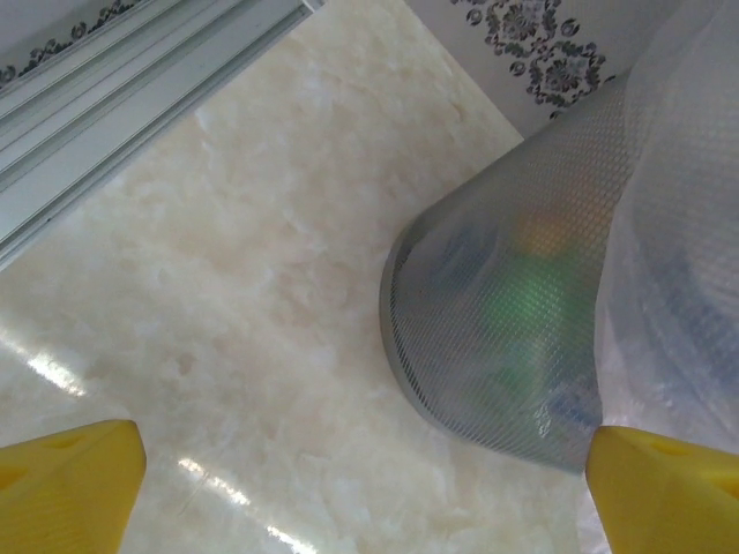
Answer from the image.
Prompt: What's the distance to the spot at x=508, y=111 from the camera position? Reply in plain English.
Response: 17.7 inches, roughly.

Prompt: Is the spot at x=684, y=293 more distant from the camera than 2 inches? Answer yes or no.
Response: Yes.

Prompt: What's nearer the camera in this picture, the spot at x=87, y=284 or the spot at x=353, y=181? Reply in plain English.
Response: The spot at x=87, y=284 is closer to the camera.

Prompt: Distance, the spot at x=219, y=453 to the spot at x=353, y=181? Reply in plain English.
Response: They're about 8.6 inches apart.

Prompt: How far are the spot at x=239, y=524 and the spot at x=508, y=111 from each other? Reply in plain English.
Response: That's roughly 16.7 inches.

